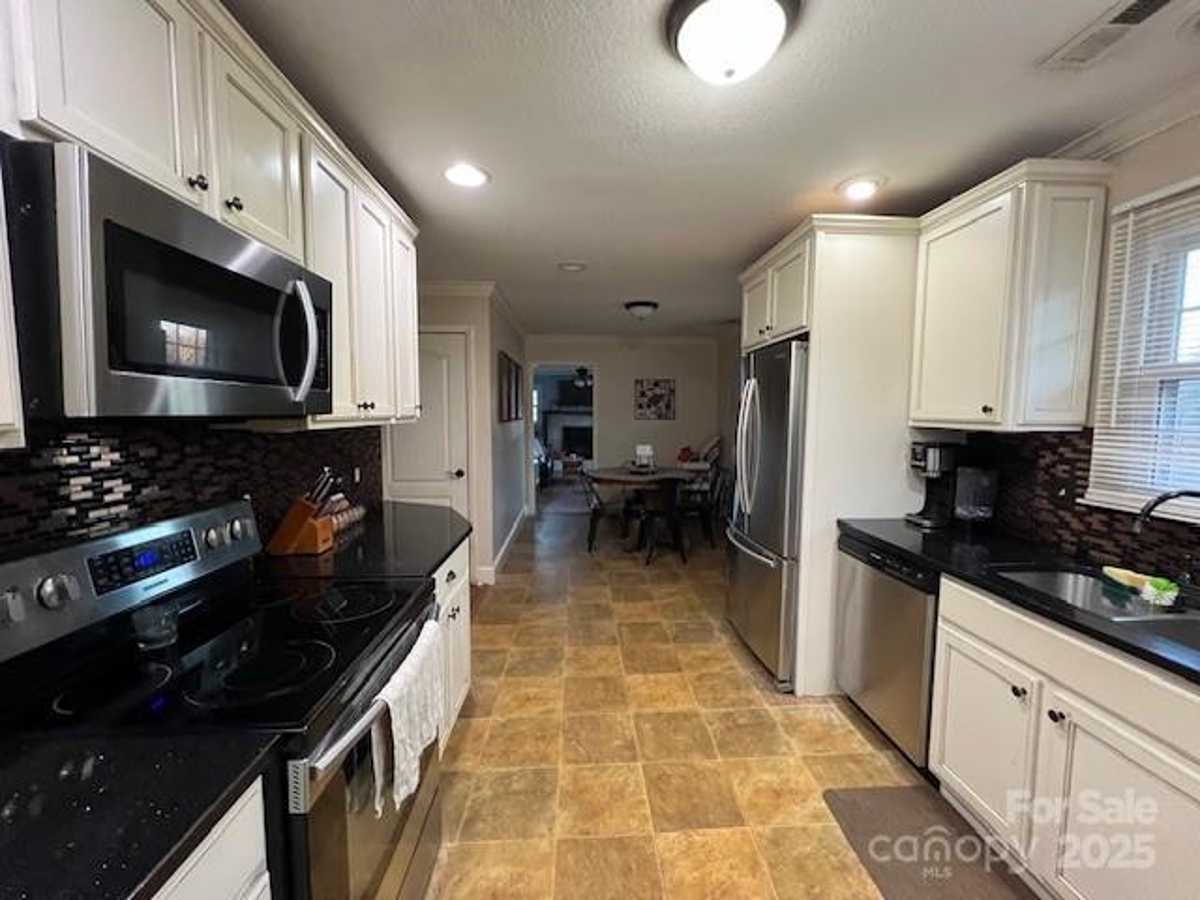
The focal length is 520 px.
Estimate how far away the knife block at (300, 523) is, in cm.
185.6
